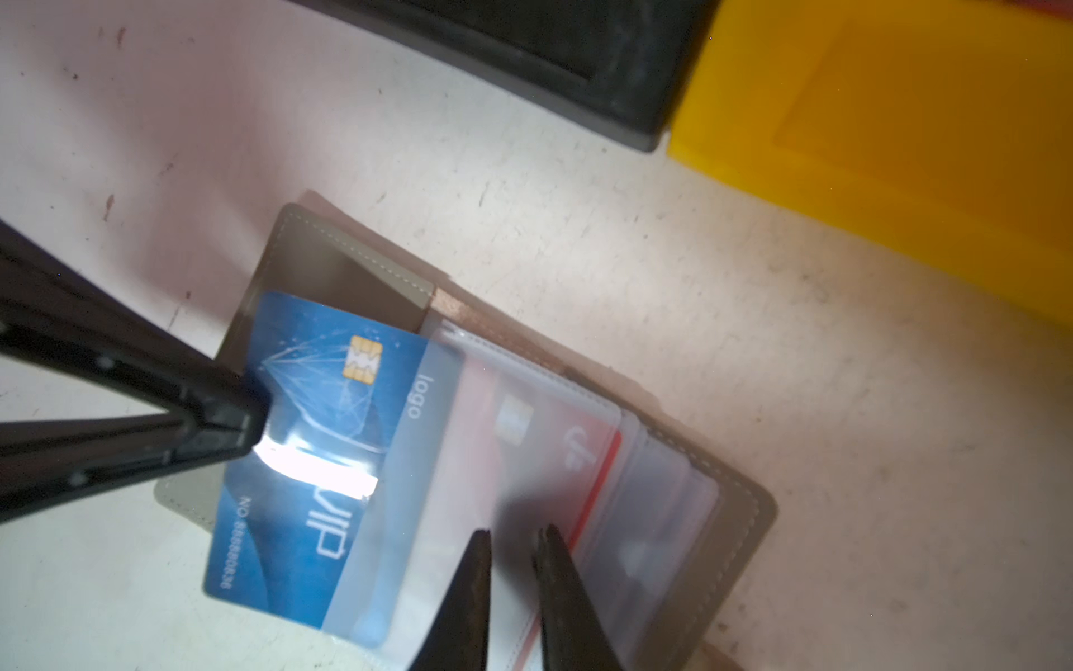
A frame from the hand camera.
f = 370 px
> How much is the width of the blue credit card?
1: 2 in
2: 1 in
1
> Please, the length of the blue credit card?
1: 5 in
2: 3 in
2
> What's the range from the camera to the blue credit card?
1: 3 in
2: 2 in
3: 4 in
3
